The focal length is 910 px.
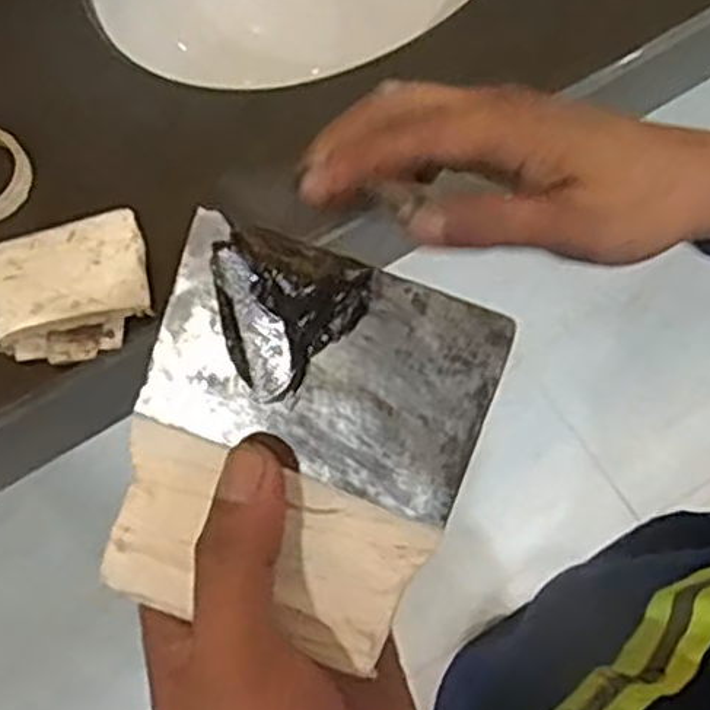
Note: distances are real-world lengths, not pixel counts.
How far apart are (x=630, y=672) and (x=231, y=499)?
0.693ft

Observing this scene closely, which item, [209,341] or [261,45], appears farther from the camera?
[261,45]

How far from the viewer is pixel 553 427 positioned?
4.952 ft

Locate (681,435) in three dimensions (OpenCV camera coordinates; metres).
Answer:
(0.538, 0.132, 1.488)

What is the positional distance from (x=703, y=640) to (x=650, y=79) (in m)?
0.664

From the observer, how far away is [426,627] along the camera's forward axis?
1.451m

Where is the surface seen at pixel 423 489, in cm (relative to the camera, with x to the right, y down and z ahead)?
(1.8, 3.6, 24.4)

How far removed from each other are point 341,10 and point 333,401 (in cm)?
88.0

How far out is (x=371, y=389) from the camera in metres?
0.242

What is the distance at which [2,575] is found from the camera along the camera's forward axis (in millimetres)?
1498

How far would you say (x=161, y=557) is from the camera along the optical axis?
0.249m

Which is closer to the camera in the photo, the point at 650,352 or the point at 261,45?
the point at 261,45

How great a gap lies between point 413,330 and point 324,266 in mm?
29

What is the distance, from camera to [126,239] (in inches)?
29.26

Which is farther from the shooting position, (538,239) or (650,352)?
(650,352)

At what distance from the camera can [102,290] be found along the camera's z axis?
725 millimetres

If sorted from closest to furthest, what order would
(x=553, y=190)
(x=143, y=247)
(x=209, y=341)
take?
(x=209, y=341)
(x=553, y=190)
(x=143, y=247)

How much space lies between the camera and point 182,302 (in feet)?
0.790

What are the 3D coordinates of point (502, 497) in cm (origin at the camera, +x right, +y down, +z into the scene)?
(24.1, 23.4, 148.7)

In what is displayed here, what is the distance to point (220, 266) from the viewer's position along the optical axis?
0.238 metres

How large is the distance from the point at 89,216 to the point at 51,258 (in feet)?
0.162

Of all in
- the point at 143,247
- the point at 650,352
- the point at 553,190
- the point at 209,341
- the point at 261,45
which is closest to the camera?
the point at 209,341

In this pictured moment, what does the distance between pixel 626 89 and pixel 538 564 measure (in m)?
0.867
